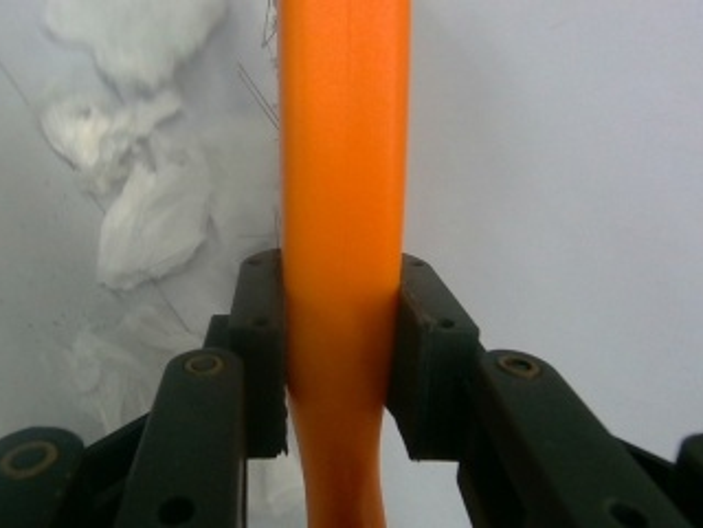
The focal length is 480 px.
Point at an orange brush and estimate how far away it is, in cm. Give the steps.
Location: (343, 221)
Edges: (282, 264), (400, 264)
Size in pixels = 400 - 282 = 118 px
Actual size ≈ 2.2 cm
Depth = focal length · actual size / size in pixels = 480 · 2.2 / 118 = 8.9 cm
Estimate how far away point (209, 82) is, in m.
0.18
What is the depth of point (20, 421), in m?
0.17
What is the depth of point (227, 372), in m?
0.07
